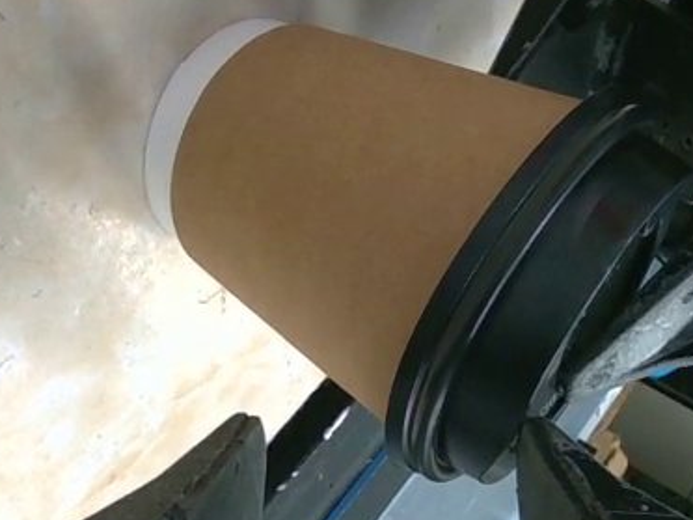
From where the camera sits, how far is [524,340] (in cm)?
13.4

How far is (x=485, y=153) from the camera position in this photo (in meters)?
0.14

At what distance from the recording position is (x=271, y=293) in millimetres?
170

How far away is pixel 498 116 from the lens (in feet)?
0.48

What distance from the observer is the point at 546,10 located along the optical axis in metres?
0.22

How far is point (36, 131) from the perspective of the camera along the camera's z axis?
0.17m

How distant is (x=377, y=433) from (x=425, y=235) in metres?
0.26

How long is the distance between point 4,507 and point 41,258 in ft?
0.24

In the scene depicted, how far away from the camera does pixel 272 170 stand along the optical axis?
0.16 meters

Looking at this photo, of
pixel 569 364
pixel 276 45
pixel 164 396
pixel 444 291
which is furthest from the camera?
pixel 164 396

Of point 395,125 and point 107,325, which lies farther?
point 107,325

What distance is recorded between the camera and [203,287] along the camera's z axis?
0.23m

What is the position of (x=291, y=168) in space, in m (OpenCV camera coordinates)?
(-0.011, -0.018, 0.161)

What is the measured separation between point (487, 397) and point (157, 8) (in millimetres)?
107

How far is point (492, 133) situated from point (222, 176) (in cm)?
5.9

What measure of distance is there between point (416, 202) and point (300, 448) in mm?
214

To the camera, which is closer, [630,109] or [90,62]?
[630,109]

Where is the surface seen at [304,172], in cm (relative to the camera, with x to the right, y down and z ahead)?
(-0.8, -1.7, 15.9)

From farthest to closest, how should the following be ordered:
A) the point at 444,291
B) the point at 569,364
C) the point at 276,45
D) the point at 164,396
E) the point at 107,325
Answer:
1. the point at 164,396
2. the point at 107,325
3. the point at 276,45
4. the point at 569,364
5. the point at 444,291

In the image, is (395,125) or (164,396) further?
(164,396)

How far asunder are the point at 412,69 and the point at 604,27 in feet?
0.29

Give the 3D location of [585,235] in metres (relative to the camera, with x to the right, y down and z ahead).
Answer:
(0.040, -0.004, 0.134)

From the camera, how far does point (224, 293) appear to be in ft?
0.79
